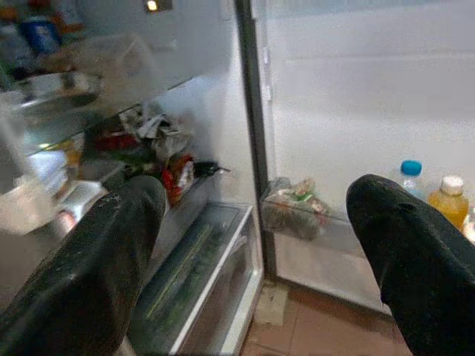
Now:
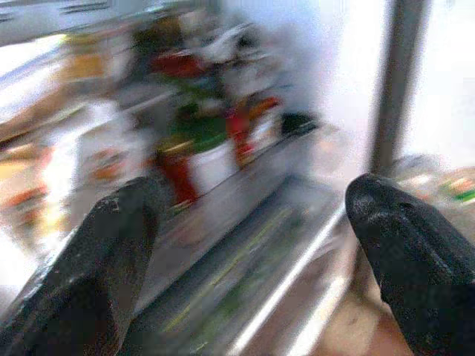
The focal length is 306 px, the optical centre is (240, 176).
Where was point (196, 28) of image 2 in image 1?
[127, 118]
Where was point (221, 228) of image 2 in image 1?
[167, 248]
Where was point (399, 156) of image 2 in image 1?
[270, 179]
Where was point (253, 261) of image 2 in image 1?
[192, 264]
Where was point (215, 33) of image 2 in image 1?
[141, 119]
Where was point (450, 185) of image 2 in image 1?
[296, 192]
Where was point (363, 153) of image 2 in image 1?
[249, 181]
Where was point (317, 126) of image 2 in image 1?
[218, 168]
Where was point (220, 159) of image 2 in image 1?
hidden
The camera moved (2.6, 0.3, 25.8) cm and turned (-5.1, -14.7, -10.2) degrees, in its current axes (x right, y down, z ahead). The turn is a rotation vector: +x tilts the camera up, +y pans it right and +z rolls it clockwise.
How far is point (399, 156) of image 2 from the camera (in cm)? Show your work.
Match in image 1: (270, 179)
Lens distortion: small
With the camera's turn undone = (270, 179) rotated by (5.1, 14.7, 10.2) degrees = (354, 164)
Shift in x = 354 - 399 = -45 px
Pixels from centre = 354 - 240 = 114 px
Depth = (focal length * move right - pixels from centre * move ahead) / shift = (306 * 2.6 - 114 * 25.8) / (-45) = (795.6 - 2941.2) / (-45) = -2145.6 / (-45) = 47.7 cm
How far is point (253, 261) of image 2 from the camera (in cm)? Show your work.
Match in image 1: (192, 264)
Lens distortion: small
With the camera's turn undone = (192, 264) rotated by (5.1, 14.7, 10.2) degrees = (259, 232)
Shift in y = 232 - 261 = -29 px
Pixels from centre = 232 - 176 = 56 px
Depth = (focal length * move down - pixels from centre * move ahead) / shift = (306 * 0.3 - 56 * 25.8) / (-29) = (91.8 - 1444.8) / (-29) = -1353 / (-29) = 46.7 cm
